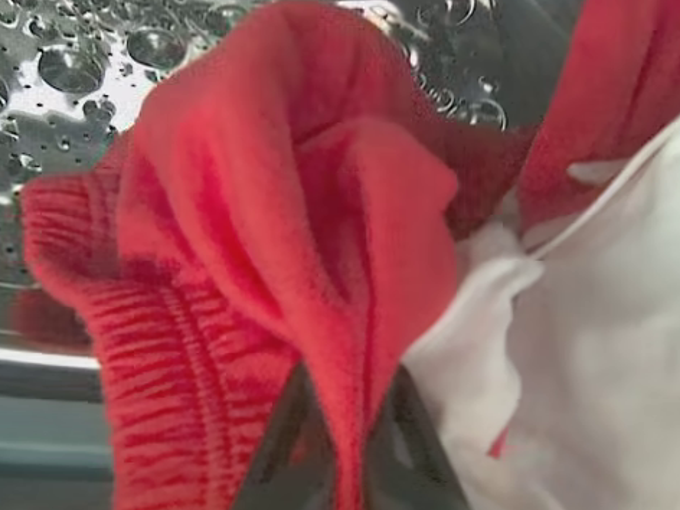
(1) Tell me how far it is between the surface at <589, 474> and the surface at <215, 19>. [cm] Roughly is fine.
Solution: 28
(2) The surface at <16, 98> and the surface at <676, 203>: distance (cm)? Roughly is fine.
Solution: 26
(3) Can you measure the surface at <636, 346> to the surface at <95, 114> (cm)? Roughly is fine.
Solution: 25
